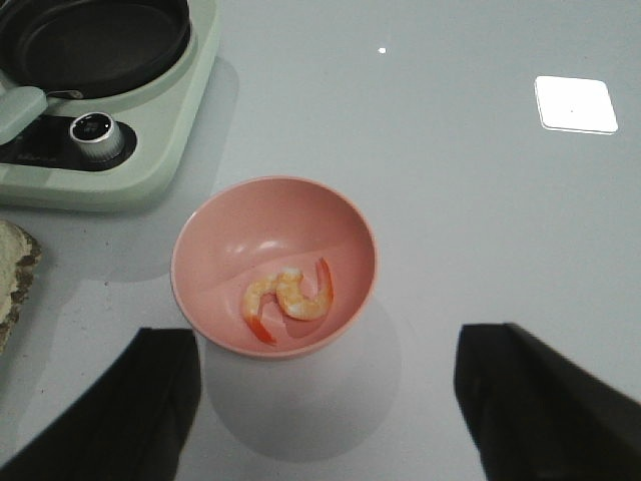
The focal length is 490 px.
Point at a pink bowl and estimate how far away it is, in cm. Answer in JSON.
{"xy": [267, 224], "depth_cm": 37.1}
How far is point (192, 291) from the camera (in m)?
0.327
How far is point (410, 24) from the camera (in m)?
0.557
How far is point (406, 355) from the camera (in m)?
0.349
